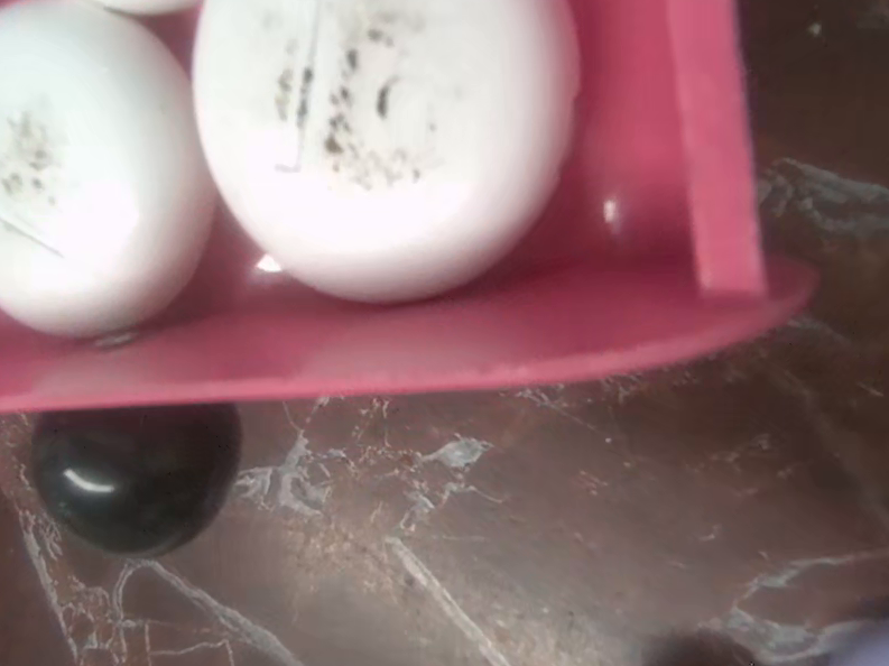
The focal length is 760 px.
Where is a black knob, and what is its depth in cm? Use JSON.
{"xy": [132, 472], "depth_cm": 10.4}
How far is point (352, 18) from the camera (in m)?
0.085
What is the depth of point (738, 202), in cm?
6.5
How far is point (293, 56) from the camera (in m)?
0.089
